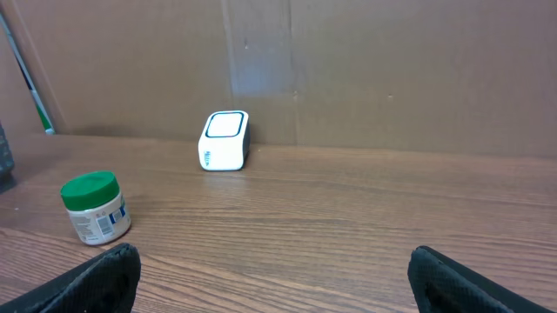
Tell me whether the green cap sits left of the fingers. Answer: Yes
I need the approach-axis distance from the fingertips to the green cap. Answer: 24.2 centimeters or so.
